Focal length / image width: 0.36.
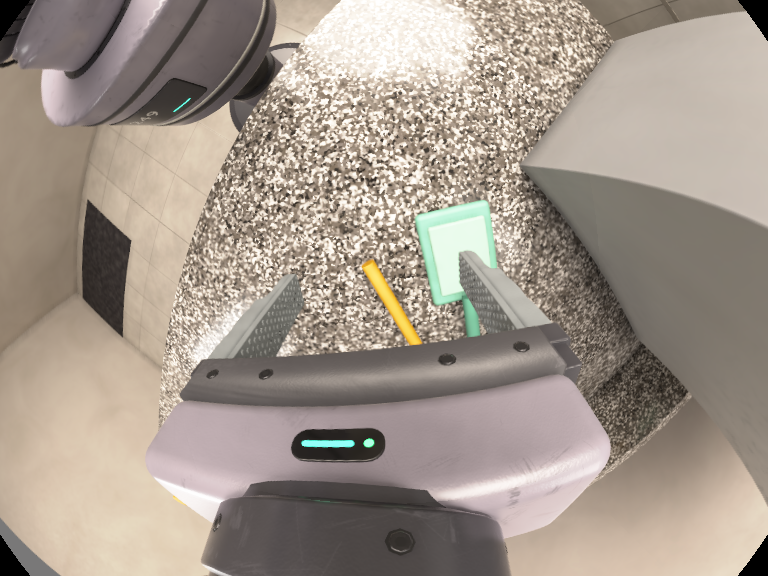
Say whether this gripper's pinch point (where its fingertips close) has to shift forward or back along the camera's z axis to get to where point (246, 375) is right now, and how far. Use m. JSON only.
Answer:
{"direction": "back", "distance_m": 0.115}

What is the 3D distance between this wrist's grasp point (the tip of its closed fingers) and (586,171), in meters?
0.22

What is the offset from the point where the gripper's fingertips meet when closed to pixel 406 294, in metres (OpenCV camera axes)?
(0.038, 0.016, 0.224)

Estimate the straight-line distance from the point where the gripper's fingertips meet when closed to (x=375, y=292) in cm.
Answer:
22.2

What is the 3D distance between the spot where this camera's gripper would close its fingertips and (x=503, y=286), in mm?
89

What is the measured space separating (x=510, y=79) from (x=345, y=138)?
244mm

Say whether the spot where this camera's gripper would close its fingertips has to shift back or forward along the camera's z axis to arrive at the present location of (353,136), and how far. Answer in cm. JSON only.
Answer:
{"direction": "forward", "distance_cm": 12.6}

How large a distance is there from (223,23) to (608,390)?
3.401 feet

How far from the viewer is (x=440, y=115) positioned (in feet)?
0.98

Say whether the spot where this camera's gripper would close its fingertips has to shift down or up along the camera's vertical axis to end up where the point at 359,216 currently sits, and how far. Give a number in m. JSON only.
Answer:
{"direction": "up", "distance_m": 0.089}

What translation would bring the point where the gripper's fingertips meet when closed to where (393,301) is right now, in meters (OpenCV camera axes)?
(0.018, 0.026, 0.209)

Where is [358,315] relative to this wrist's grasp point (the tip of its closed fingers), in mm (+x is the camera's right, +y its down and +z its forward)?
(-36, 49, 239)

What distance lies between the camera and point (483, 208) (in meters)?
0.34

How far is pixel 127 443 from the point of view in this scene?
3.362 ft

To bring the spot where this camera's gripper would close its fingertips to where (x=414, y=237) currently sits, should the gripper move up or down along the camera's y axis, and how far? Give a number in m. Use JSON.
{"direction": "up", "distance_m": 0.063}

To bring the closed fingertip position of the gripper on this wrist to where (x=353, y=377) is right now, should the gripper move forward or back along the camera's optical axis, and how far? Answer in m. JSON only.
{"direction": "back", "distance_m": 0.119}

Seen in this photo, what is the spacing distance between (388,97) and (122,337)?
8.409 feet

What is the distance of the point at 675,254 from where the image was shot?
0.14 metres

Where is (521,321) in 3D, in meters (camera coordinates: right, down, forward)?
(0.052, 0.013, 0.094)

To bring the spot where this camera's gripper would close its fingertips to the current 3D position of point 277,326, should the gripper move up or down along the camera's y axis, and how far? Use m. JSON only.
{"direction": "down", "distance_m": 0.028}
